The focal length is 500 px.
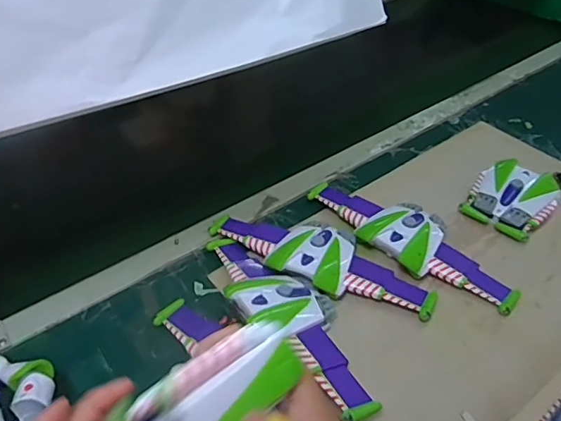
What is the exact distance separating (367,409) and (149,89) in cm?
35.2

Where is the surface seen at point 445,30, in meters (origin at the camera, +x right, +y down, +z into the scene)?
(0.467, -0.509, 1.420)

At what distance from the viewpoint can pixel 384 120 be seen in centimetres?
171.7

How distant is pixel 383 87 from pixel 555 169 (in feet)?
3.103

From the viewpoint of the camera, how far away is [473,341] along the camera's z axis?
1.830ft

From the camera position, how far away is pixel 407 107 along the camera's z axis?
166.2 centimetres

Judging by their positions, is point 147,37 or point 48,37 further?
point 147,37

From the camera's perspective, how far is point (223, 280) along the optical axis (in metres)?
0.616

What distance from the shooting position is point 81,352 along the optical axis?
54.4cm

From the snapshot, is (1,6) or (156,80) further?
(156,80)

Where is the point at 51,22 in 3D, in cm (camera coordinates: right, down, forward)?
(-18.5, -15.2, 40.1)

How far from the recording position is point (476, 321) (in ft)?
1.890

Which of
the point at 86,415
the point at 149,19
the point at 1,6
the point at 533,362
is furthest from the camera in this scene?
the point at 533,362

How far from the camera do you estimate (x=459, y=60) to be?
145.9cm

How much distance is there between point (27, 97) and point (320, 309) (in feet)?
1.145

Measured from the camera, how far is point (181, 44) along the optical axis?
1.557 ft

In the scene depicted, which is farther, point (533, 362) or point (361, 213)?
point (361, 213)

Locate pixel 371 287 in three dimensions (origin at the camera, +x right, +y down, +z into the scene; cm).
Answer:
(10.5, 8.8, 58.3)

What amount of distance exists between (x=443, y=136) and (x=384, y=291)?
0.390 meters

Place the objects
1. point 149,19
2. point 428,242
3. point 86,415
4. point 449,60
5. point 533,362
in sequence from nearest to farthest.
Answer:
point 86,415
point 149,19
point 533,362
point 428,242
point 449,60

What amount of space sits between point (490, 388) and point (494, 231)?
22.7cm

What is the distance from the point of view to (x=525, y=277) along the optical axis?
62.0 cm

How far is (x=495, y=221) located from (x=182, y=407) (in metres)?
0.544
